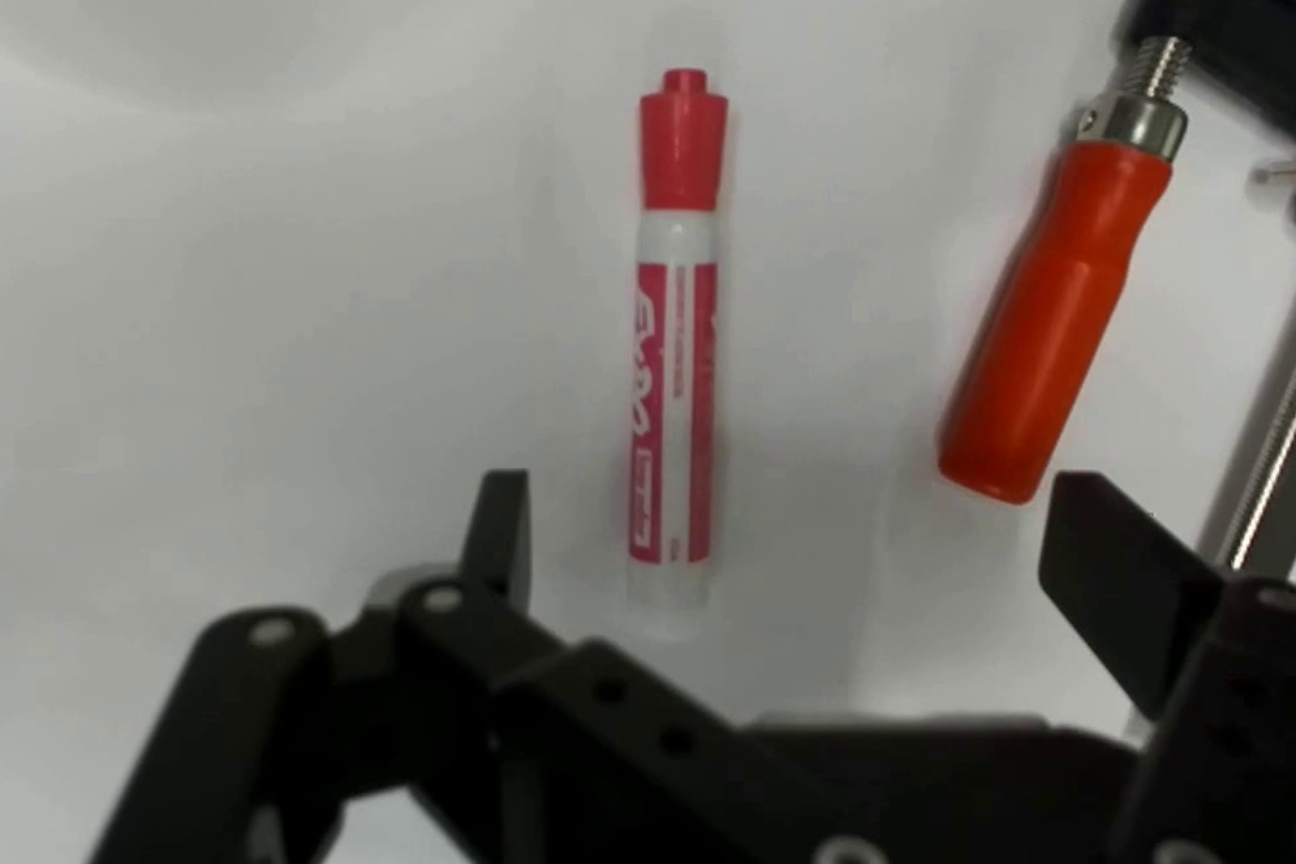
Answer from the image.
Camera distance of the red handle in centimetres?
21.4 centimeters
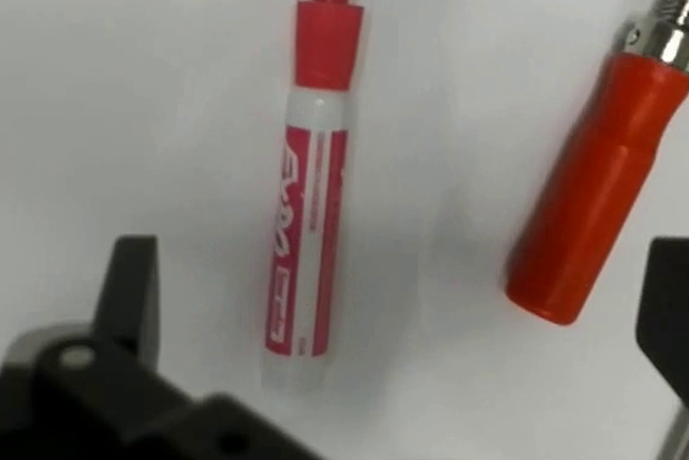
Camera distance of the marker in centimetres?
24.3 centimeters
